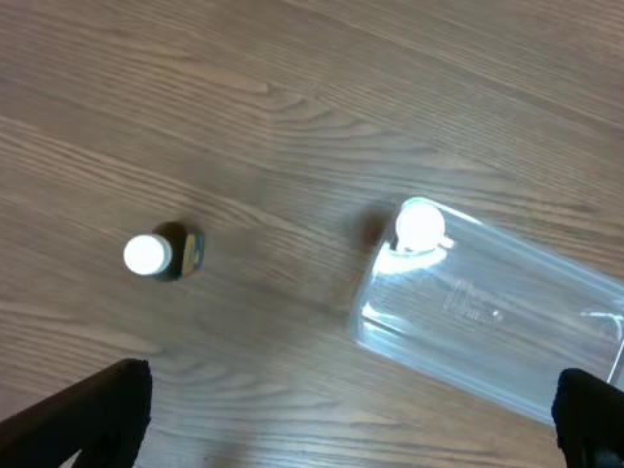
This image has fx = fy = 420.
Prompt: Pixel x=247, y=317 and pixel x=133, y=365: which is further from the camera? Answer in a sentence.
Response: Of the two, pixel x=247, y=317 and pixel x=133, y=365, the farther is pixel x=247, y=317.

Prompt: For the log: distance between pixel x=247, y=317 and pixel x=365, y=104? I need it in metres. Answer in a sentence.
Response: The Euclidean distance from pixel x=247, y=317 to pixel x=365, y=104 measures 0.250 m.

Prompt: distance from camera to pixel x=365, y=104? I need it in metres. Answer in a sentence.
Response: Pixel x=365, y=104 has a depth from the camera of 0.437 m.

Prompt: How far is pixel x=186, y=109 from me, looking through this camera? I need it in metres. Answer in a sentence.
Response: In camera coordinates, pixel x=186, y=109 has a depth of 0.437 m.

Prompt: Work out how far pixel x=269, y=429 is from the camera's viewpoint. I need it in metres. Answer in a sentence.
Response: The depth at pixel x=269, y=429 is 0.434 m.

